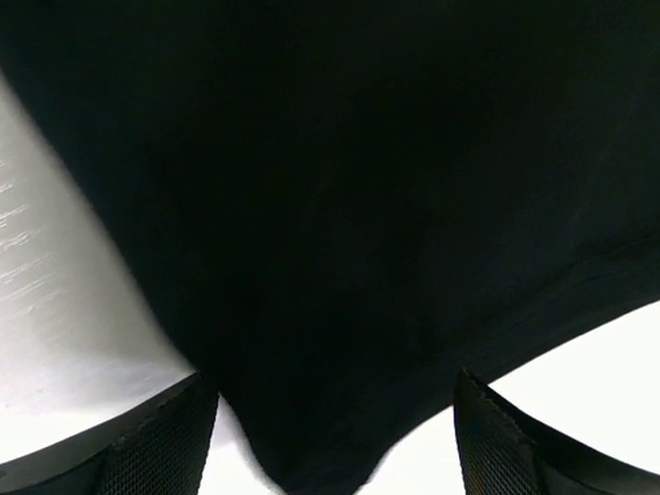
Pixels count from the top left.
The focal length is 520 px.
Q: What is the projected distance from the fingertips to the clothing at 359,197 along the approach direction? Roughly is fine.
A: Approximately 3 cm.
